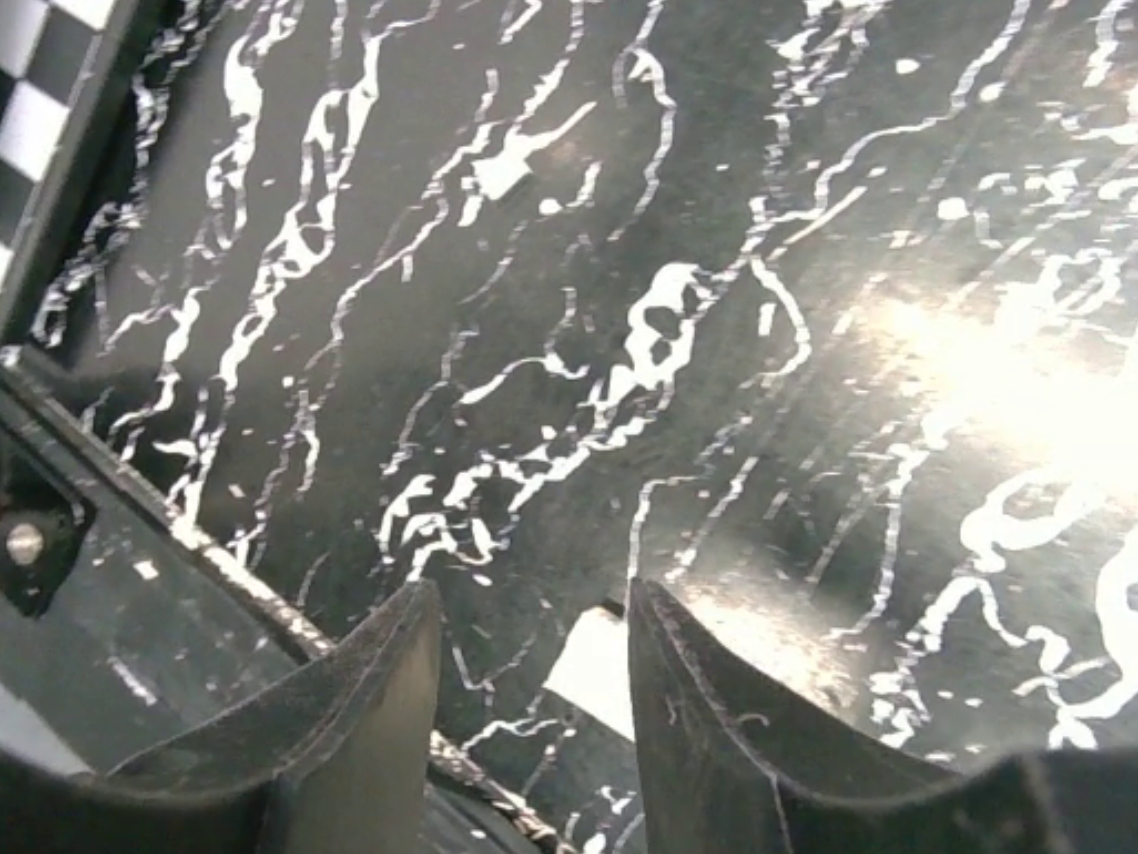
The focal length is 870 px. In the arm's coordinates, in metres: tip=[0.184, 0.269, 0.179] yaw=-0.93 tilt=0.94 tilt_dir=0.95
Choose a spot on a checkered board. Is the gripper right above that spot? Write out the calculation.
Checkered board: pixel (32, 80)
Where the gripper would land: (719, 549)
Error right in the picture ~ -0.308 m
Error up in the picture ~ 0.207 m
Picture right, in the arm's axes = (cos(yaw), sin(yaw)) = (cos(-0.93), sin(-0.93)) = (0.598, -0.802)
Picture up, in the arm's axes = (-sin(yaw), cos(yaw)) = (0.802, 0.598)
Move = error right * picture right + error up * picture up = -0.308 * (0.598, -0.802) + 0.207 * (0.802, 0.598) = (-0.018, 0.371) m
Goal = tip + move = (0.184, 0.269) + (-0.018, 0.371) = (0.166, 0.640) m
Distance to move = sqrt((-0.018)**2 + 0.371**2) = 0.371 m
Lined up (within 0.02 m)? 0.371 >= 0.02, so no
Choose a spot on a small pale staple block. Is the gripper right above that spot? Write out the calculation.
Small pale staple block: pixel (595, 666)
Where the gripper would land: (719, 549)
Error right in the picture ~ -0.039 m
Error up in the picture ~ -0.041 m
Picture right, in the arm's axes = (cos(yaw), sin(yaw)) = (cos(-0.93), sin(-0.93)) = (0.598, -0.802)
Picture up, in the arm's axes = (-sin(yaw), cos(yaw)) = (0.802, 0.598)
Move = error right * picture right + error up * picture up = -0.039 * (0.598, -0.802) + (-0.041) * (0.802, 0.598) = (-0.056, 0.007) m
Goal = tip + move = (0.184, 0.269) + (-0.056, 0.007) = (0.128, 0.276) m
Distance to move = sqrt((-0.056)**2 + 0.007**2) = 0.056 m
Lined up (within 0.02 m)? 0.056 >= 0.02, so no
